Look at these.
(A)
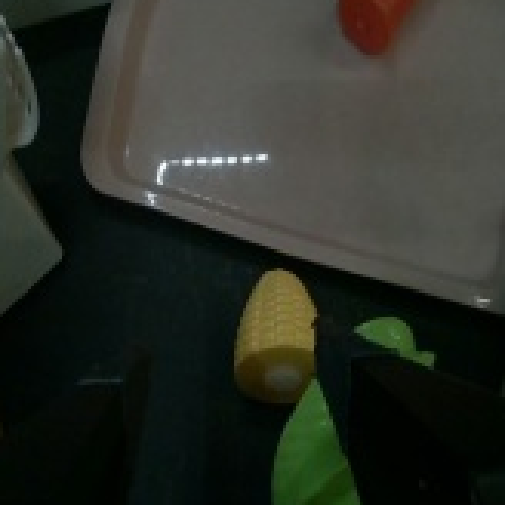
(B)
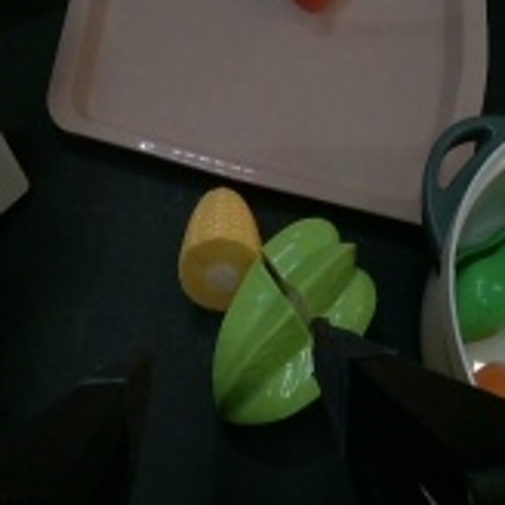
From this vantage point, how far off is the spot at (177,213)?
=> ~9.3 inches.
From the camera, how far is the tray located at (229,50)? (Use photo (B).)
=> ~10.4 inches.
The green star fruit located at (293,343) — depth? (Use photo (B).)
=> ~7.2 inches.
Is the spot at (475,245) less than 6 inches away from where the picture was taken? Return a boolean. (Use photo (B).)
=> False
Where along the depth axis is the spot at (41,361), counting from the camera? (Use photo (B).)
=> ~8.4 inches.
